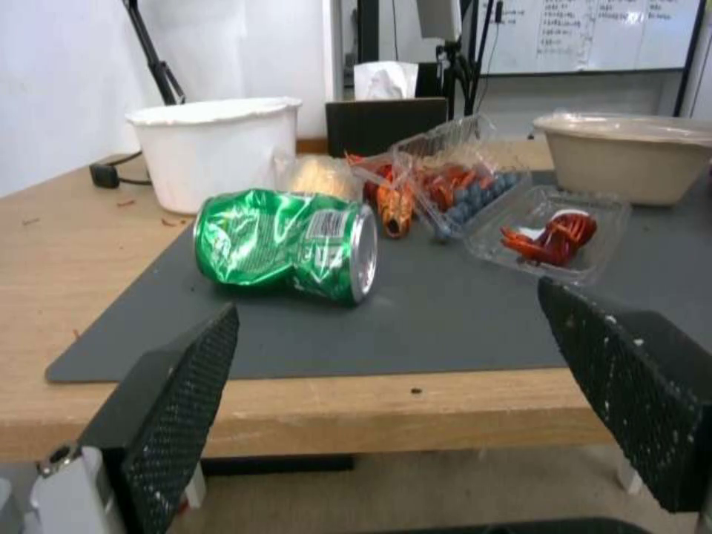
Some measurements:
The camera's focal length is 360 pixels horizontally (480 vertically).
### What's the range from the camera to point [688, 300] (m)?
0.262 m

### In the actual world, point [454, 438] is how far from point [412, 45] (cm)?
252.4 cm

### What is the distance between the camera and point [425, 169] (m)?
0.409 m

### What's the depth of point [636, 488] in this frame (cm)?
102.4 cm

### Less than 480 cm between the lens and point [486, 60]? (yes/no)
yes

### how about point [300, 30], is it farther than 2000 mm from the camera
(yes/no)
no

